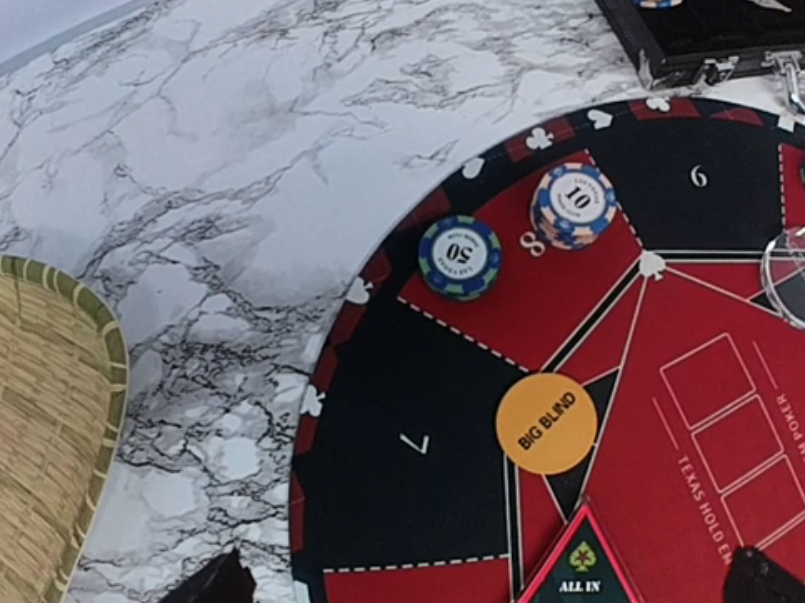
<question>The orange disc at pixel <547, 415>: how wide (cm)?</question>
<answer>Around 4.8 centimeters across.</answer>
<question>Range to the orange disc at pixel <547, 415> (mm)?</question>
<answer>Estimated at 263 millimeters.</answer>
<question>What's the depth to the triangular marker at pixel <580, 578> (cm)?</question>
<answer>About 24.1 centimeters.</answer>
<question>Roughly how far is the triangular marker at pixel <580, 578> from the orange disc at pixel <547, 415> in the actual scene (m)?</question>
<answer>Somewhere around 0.081 meters.</answer>
